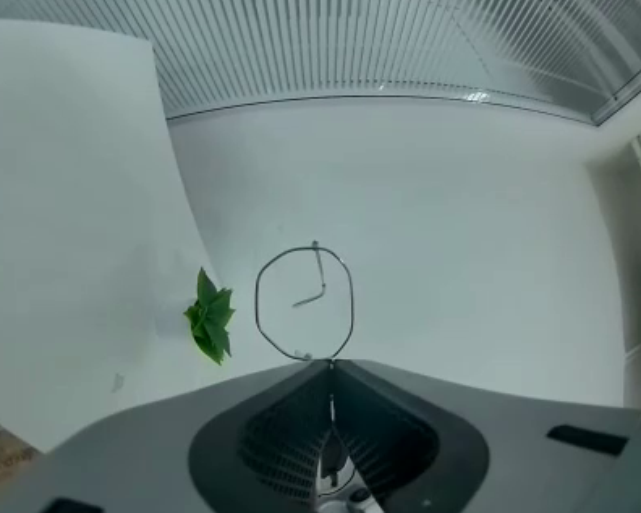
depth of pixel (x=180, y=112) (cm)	65.8
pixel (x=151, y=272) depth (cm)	42.5
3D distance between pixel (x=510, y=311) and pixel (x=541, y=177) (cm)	46.6
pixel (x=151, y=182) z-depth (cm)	44.3
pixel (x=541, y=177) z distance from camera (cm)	60.0
